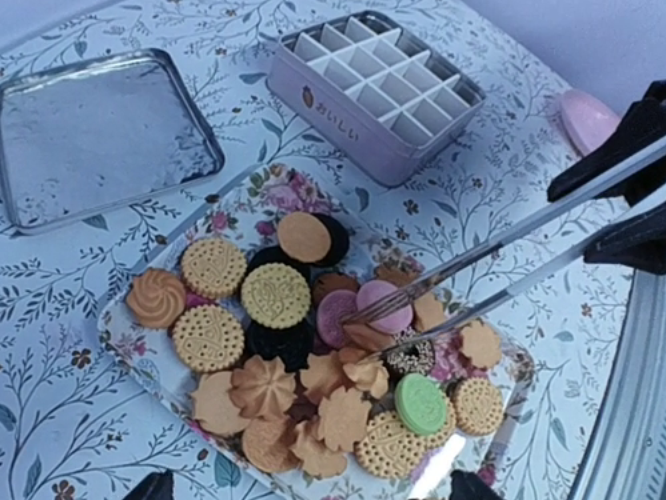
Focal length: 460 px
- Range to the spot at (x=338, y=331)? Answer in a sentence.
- The spot at (x=338, y=331) lies at roughly 12.2 inches from the camera.
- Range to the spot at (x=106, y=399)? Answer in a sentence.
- The spot at (x=106, y=399) lies at roughly 10.1 inches from the camera.
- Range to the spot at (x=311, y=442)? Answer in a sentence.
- The spot at (x=311, y=442) lies at roughly 10.4 inches from the camera.
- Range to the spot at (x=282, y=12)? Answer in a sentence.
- The spot at (x=282, y=12) lies at roughly 21.1 inches from the camera.
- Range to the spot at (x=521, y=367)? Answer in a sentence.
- The spot at (x=521, y=367) lies at roughly 14.4 inches from the camera.
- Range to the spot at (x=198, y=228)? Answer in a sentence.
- The spot at (x=198, y=228) lies at roughly 12.8 inches from the camera.
